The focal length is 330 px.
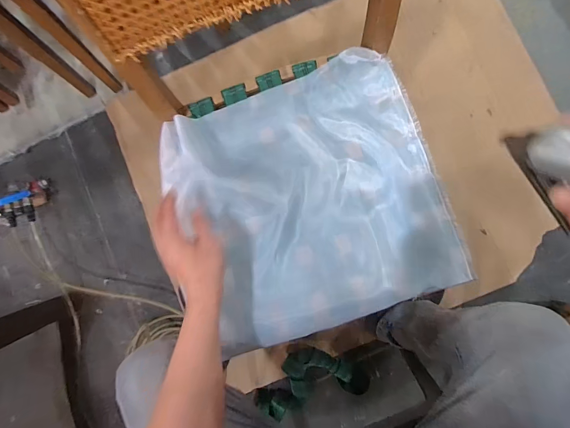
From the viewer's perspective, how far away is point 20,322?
2.853 feet

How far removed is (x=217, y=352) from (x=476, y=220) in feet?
2.79

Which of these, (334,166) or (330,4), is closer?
(334,166)

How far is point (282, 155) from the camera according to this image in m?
0.59

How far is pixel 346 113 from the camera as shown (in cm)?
59.4

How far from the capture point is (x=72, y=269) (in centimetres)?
107.9

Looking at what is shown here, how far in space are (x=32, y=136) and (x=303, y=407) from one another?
1240 mm

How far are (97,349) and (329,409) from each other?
0.74 metres

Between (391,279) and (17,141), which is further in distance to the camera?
(17,141)

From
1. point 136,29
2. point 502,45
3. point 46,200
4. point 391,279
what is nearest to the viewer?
point 136,29

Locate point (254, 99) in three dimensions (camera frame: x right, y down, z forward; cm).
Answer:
(-5.6, -21.1, 61.6)

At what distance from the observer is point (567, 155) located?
0.905 feet

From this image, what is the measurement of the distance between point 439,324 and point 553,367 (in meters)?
0.20

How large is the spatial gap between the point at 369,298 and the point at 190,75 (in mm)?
887

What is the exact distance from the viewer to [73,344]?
3.353ft

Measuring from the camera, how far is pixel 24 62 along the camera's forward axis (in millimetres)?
1057

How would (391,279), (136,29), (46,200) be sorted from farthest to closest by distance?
1. (46,200)
2. (391,279)
3. (136,29)

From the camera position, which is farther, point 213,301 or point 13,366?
point 13,366

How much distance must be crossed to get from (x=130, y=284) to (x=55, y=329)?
0.767 ft

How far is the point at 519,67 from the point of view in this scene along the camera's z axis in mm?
966

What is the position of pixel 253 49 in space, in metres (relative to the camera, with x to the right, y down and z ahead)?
(-0.103, -0.529, 1.072)

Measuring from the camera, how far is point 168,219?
1.557ft

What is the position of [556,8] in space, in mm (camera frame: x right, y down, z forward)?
(826, -624, 1010)
